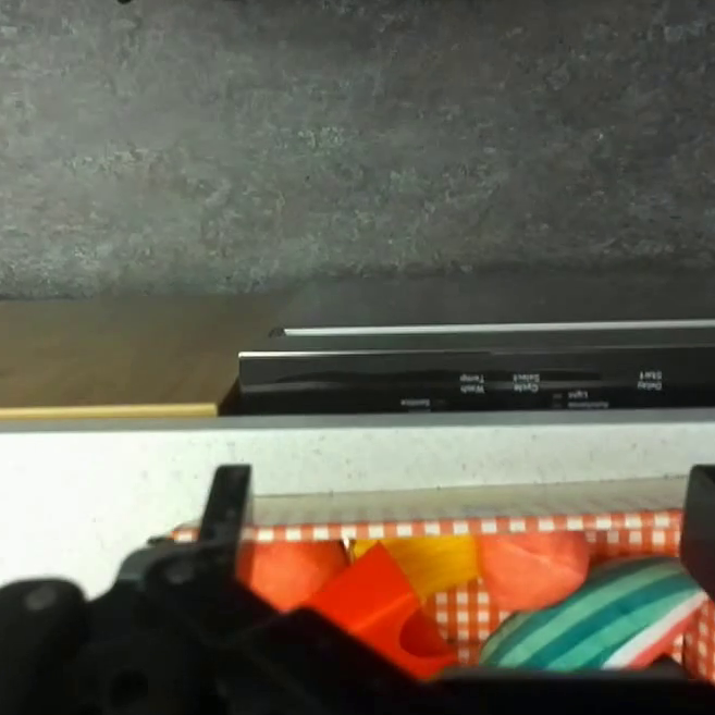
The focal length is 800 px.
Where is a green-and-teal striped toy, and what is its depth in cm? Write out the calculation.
Pixel: (621, 618)
Opposite edges: (506, 620), (697, 609)
Apparent span = sqrt((697 - 506)^2 + (620 - 609)^2) = 191 px
Physical span ≈ 8.3 cm
Depth = focal length * physical span / apparent span = 800 * 8.3 / 191 = 34.8 cm
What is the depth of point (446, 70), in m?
1.173
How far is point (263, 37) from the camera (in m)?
1.187
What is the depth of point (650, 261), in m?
1.207
